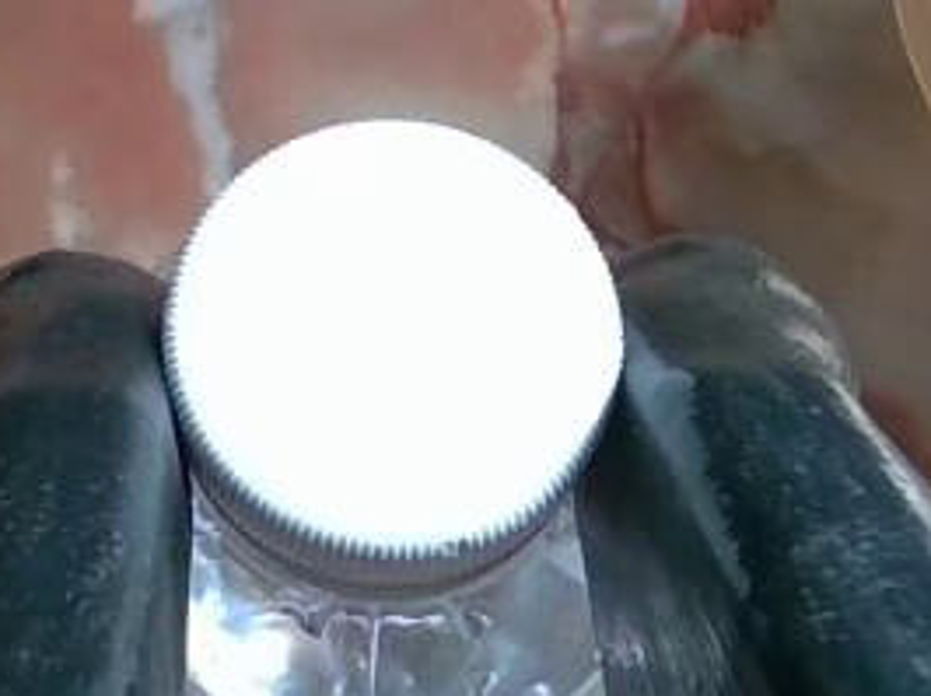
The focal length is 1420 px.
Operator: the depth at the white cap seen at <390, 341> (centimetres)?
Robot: 8.4 cm
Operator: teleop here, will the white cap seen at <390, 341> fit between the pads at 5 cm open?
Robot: yes
